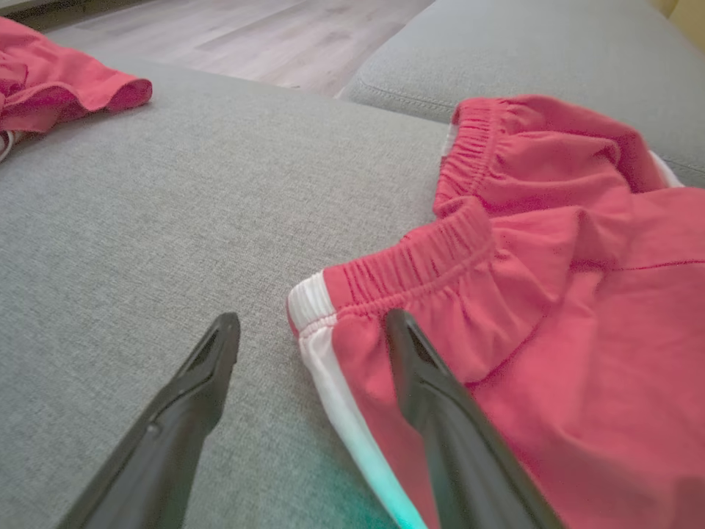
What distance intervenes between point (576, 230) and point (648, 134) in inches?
15.65

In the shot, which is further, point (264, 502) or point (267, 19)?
point (267, 19)

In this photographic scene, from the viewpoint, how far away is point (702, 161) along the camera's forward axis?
0.43 m

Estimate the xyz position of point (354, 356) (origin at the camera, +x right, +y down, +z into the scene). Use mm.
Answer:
(1, 26, 103)

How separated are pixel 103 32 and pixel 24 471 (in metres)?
2.19

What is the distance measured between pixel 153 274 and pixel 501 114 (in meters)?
0.18

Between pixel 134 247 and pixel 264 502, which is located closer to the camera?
pixel 264 502

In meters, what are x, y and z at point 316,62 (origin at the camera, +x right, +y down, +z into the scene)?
(-0.151, -0.818, 1.529)

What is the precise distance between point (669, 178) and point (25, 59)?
0.47 m

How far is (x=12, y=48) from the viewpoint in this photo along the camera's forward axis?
280 mm

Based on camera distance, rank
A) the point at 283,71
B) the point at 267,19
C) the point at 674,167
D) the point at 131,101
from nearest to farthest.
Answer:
the point at 131,101 < the point at 674,167 < the point at 283,71 < the point at 267,19

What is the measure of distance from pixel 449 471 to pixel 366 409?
3.8 centimetres

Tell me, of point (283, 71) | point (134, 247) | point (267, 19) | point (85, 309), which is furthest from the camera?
point (267, 19)

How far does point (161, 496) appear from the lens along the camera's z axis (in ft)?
0.18

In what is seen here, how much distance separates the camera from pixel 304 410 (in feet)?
0.40

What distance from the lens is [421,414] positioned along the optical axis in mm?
80

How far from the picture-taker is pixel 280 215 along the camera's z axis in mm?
195

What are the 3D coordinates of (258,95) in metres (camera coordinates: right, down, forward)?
(-0.084, -0.149, 0.325)

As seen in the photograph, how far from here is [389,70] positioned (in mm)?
506

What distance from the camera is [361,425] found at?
0.328ft

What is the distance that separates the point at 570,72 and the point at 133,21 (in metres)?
2.12

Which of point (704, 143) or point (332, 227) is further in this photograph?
point (704, 143)

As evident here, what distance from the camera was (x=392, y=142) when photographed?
0.28 m
